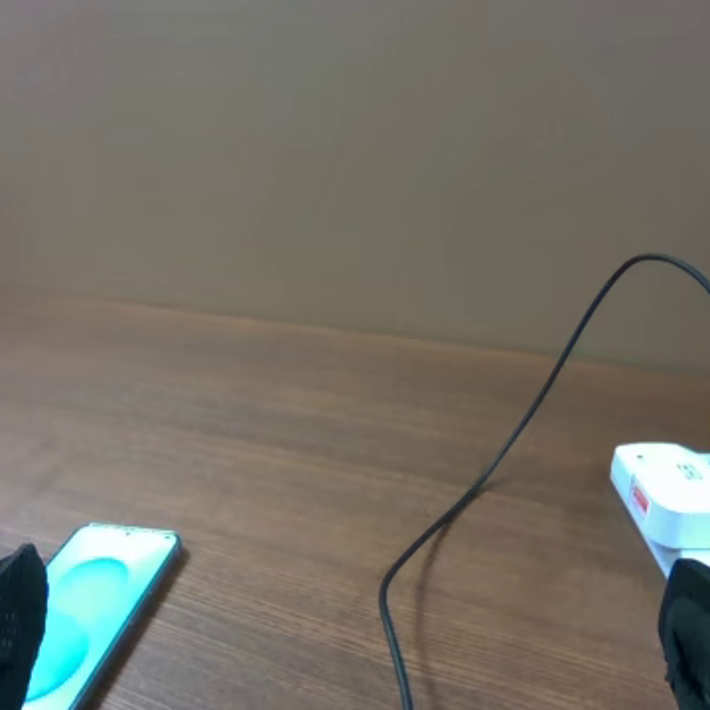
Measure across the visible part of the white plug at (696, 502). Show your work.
Actual span ≈ 5.0 cm
Edge pixels: (696, 454), (696, 547)
Apparent span = 547 - 454 = 93 px
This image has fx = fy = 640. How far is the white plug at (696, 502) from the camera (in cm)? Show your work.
Depth = focal length * actual span / apparent span = 640 * 5.0 / 93 = 34.4 cm
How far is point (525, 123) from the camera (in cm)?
54.7
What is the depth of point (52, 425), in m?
0.515
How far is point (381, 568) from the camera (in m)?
0.359
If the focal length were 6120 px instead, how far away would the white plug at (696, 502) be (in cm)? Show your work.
Depth = focal length * actual span / apparent span = 6120 * 5.0 / 93 = 329.0 cm
